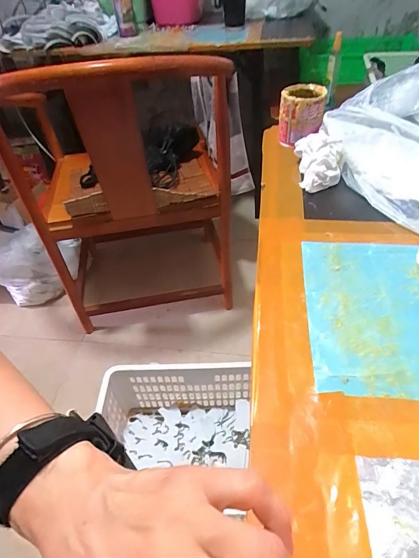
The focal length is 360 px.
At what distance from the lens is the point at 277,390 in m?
0.265

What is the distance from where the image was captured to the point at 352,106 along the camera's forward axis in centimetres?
49.5

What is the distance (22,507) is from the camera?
0.640 feet

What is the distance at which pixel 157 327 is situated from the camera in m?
1.227

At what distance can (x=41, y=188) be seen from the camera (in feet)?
6.266

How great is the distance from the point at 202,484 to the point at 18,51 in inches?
69.03

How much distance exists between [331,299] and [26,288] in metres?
1.283

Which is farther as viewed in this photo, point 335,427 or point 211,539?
point 335,427

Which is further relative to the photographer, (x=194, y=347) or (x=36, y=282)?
(x=36, y=282)

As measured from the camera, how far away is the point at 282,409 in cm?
25.5

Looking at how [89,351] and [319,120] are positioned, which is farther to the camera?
[89,351]

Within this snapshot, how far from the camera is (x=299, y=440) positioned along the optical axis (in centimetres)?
23.9

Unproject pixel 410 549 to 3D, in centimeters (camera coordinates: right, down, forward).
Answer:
(10.7, 14.5, 19.0)

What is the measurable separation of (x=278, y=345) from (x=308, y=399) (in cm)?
5.0

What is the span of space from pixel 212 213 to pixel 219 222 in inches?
1.74

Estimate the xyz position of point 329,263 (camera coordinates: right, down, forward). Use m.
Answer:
(0.121, -0.015, 0.357)

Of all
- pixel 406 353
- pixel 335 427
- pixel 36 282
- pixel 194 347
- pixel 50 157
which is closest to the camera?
pixel 335 427

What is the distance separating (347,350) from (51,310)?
4.276ft

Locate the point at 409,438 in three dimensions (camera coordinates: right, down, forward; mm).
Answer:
(130, 104, 232)

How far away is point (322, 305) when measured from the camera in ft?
1.048

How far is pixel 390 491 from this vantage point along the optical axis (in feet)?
0.694

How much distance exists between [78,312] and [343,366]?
42.42 inches

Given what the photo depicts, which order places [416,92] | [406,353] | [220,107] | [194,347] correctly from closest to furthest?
[406,353]
[416,92]
[220,107]
[194,347]
